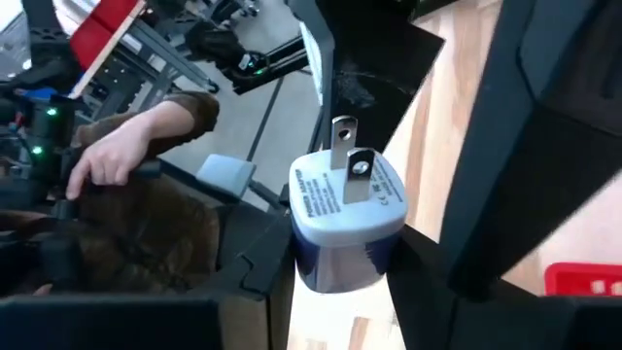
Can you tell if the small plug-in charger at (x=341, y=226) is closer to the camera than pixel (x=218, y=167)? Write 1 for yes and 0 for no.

1

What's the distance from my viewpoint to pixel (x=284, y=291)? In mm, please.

Looks like 79 millimeters.

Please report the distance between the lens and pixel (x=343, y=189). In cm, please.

Around 7.7 centimeters.

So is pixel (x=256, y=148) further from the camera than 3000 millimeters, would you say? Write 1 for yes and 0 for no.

0

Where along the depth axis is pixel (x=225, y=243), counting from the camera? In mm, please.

It's about 784 millimeters away.

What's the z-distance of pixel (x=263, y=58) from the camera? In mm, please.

Roughly 613 millimeters from the viewpoint.

